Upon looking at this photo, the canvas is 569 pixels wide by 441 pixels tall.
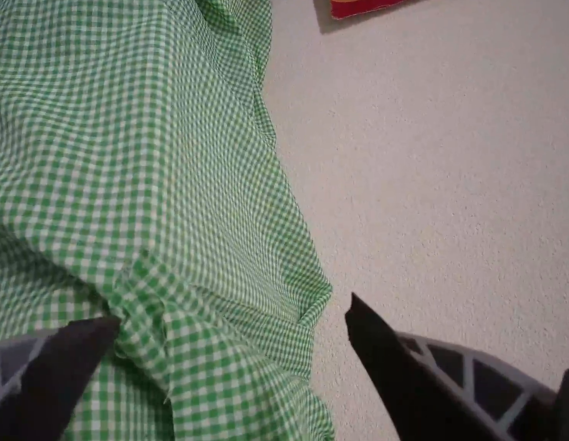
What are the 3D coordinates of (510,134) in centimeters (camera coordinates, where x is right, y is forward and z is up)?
(27.2, 44.8, 10.3)

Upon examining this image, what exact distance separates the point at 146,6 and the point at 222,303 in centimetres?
19.0

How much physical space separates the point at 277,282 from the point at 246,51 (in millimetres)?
288

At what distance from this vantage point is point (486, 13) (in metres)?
0.53

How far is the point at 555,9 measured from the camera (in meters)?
0.49

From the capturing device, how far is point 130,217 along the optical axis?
0.498 ft

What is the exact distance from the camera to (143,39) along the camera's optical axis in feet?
0.68

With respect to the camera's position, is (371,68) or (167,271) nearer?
(167,271)

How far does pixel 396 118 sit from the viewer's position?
0.51 meters

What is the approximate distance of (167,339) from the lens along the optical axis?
140mm

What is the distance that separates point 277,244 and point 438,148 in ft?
0.86

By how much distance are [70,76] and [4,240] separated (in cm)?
9.9

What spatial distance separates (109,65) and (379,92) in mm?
425

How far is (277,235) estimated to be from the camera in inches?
13.40

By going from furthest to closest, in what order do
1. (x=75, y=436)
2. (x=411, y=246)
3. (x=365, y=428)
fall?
(x=411, y=246), (x=365, y=428), (x=75, y=436)

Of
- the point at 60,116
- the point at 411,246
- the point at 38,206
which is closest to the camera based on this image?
the point at 38,206

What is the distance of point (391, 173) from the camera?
1.577 feet

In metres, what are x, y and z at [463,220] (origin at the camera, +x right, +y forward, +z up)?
(0.202, 0.427, 0.000)

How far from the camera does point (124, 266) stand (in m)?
0.14

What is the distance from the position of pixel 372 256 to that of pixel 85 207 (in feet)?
1.16

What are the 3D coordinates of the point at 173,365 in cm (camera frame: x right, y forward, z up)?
(-4.2, 13.8, -5.7)

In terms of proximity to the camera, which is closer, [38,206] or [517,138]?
[38,206]

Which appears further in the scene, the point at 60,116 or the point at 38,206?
the point at 60,116
